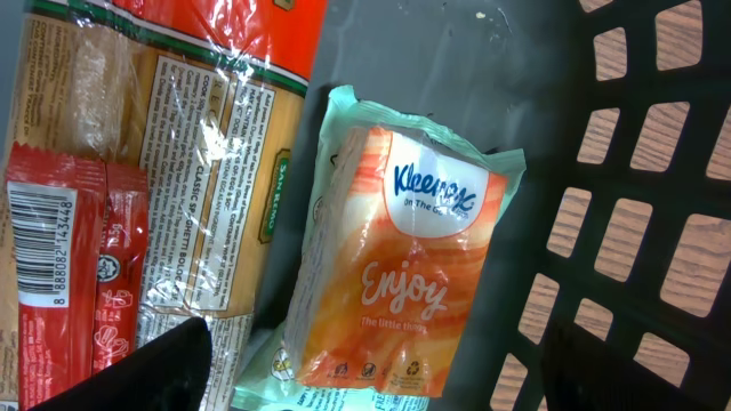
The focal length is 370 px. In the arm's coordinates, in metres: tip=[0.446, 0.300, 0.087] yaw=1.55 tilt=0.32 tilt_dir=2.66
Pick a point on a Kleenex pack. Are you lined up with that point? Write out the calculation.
Kleenex pack: pixel (400, 263)
Where the gripper would land: (357, 318)
Offset right in the image ≈ 0.013 m
Offset up in the image ≈ 0.015 m
Image right, in the arm's axes = (cos(yaw), sin(yaw)) = (cos(1.55), sin(1.55)) = (0.021, 1.000)
Image up, in the arm's axes = (-sin(yaw), cos(yaw)) = (-1.000, 0.021)
Move = offset right × image right + offset up × image up = 0.013 × (0.021, 1.000) + 0.015 × (-1.000, 0.021) = (-0.015, 0.013) m
New position = tip + move = (0.446, 0.300) + (-0.015, 0.013) = (0.431, 0.313) m
Length of the move = √((-0.015)² + 0.013²) = 0.01985 m
Lined up (within 0.02 m)? 0.01985 < 0.02, so yes
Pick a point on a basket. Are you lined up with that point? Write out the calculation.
Basket: pixel (640, 171)
Where the gripper would land: (357, 318)
Offset right in the image ≈ 0.094 m
Offset up in the image ≈ 0.042 m
Image right, in the arm's axes = (cos(yaw), sin(yaw)) = (cos(1.55), sin(1.55)) = (0.021, 1.000)
Image up, in the arm's axes = (-sin(yaw), cos(yaw)) = (-1.000, 0.021)
Move = offset right × image right + offset up × image up = 0.094 × (0.021, 1.000) + 0.042 × (-1.000, 0.021) = (-0.040, 0.095) m
New position = tip + move = (0.446, 0.300) + (-0.040, 0.095) = (0.406, 0.395) m
Length of the move = √((-0.040)² + 0.095²) = 0.103 m
Lined up (within 0.02 m)? 0.103 ≥ 0.02, so no
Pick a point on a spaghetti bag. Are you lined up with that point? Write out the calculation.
Spaghetti bag: pixel (206, 148)
Where the gripper would land: (357, 318)
Offset right in the image ≈ -0.044 m
Offset up in the image ≈ 0.047 m
Image right, in the arm's axes = (cos(yaw), sin(yaw)) = (cos(1.55), sin(1.55)) = (0.021, 1.000)
Image up, in the arm's axes = (-sin(yaw), cos(yaw)) = (-1.000, 0.021)
Move = offset right × image right + offset up × image up = -0.044 × (0.021, 1.000) + 0.047 × (-1.000, 0.021) = (-0.048, -0.043) m
New position = tip + move = (0.446, 0.300) + (-0.048, -0.043) = (0.398, 0.257) m
Length of the move = √((-0.048)² + (-0.043)²) = 0.064 m
Lined up (within 0.02 m)? 0.064 ≥ 0.02, so no
